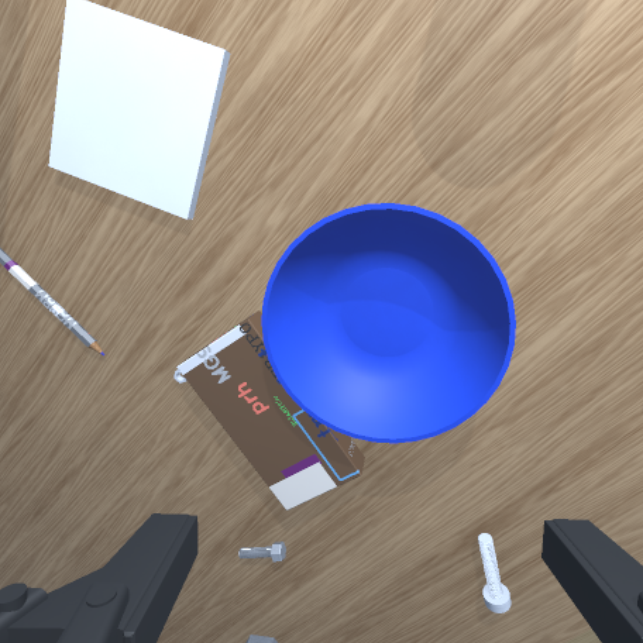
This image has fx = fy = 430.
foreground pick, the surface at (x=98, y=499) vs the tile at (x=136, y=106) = The tile at (x=136, y=106).
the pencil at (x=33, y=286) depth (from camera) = 32 centimetres.
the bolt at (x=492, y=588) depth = 31 centimetres.
